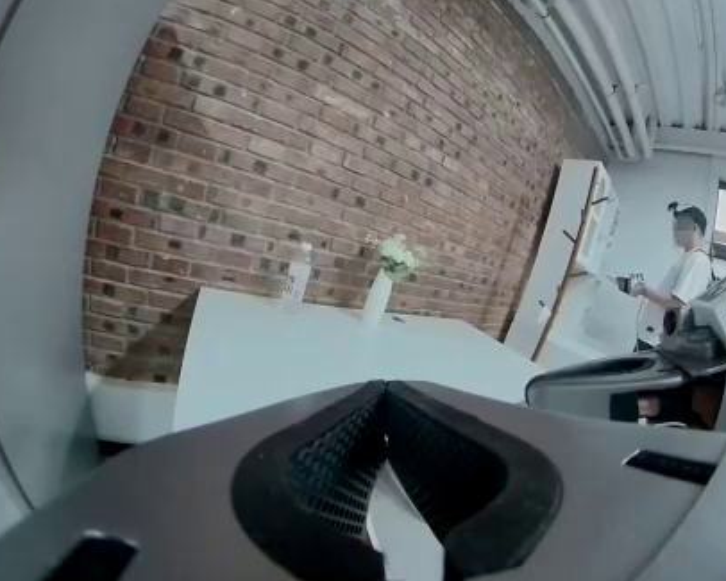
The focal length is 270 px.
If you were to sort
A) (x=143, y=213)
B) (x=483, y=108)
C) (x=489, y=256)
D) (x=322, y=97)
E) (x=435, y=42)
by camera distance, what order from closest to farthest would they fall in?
(x=143, y=213) → (x=322, y=97) → (x=435, y=42) → (x=483, y=108) → (x=489, y=256)

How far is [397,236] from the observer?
0.904 m

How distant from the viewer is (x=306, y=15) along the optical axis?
57.0 cm

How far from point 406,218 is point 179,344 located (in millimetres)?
928

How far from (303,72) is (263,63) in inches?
4.84

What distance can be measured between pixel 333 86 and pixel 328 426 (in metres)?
0.935

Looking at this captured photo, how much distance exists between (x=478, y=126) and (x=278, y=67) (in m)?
0.902

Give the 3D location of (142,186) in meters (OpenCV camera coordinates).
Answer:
(-0.608, -0.260, 0.587)

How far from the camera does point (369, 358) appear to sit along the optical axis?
0.728 m

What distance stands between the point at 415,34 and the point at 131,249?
122.0 centimetres

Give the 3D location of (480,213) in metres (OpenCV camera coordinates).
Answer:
(0.583, -0.374, 1.228)

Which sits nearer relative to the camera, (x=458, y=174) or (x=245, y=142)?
(x=245, y=142)

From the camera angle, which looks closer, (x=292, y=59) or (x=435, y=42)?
(x=292, y=59)

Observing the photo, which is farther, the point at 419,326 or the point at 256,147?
the point at 419,326

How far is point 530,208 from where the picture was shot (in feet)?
4.700

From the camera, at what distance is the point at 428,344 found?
3.145ft

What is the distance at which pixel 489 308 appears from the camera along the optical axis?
5.057 ft

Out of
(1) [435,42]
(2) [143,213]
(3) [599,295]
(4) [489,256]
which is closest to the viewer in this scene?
(2) [143,213]

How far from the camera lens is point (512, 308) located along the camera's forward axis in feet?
5.565

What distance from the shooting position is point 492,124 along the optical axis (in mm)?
1064

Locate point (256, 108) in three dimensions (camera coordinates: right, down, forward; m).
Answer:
(-0.317, -0.516, 0.644)

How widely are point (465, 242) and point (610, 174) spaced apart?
226.3 centimetres

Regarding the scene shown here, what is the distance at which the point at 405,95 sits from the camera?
82.6 cm
